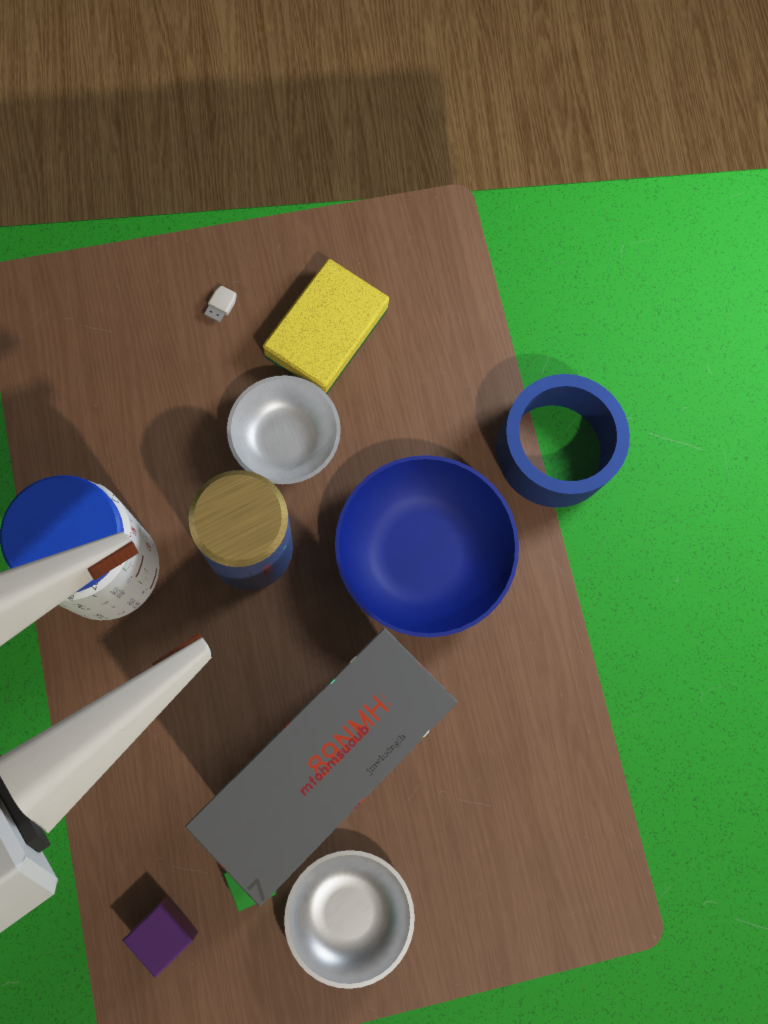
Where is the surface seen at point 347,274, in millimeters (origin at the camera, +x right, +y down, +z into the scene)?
(-29, -192, 818)

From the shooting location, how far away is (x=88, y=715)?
0.423m

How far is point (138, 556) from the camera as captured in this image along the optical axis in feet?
2.273

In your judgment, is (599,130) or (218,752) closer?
(218,752)

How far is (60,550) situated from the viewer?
638 mm

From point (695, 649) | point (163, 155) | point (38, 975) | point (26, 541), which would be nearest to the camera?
point (26, 541)

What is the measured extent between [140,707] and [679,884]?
0.502m

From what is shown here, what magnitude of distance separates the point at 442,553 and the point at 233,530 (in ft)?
0.634

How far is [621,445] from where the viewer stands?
777 millimetres

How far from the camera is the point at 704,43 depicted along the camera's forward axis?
1987mm

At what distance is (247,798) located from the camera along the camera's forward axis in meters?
0.563

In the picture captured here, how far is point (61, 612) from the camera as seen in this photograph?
2.533 ft

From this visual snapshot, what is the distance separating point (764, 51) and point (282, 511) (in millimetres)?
1793

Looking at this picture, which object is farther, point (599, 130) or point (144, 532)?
point (599, 130)

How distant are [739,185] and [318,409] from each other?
1.390 ft

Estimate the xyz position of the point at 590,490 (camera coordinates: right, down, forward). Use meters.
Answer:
(0.157, -0.016, 0.768)

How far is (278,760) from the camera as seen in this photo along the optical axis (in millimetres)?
568
